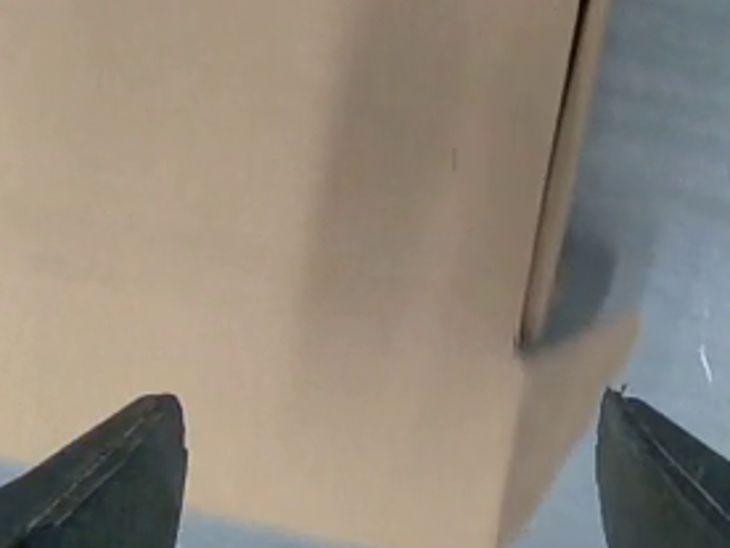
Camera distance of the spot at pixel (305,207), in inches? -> 8.3
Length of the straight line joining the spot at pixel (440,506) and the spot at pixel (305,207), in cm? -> 7.2
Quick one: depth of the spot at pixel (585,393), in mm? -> 263
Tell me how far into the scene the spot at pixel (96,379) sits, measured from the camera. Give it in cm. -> 23.5
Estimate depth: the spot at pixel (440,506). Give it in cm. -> 22.6
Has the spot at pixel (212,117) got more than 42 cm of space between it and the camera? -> no
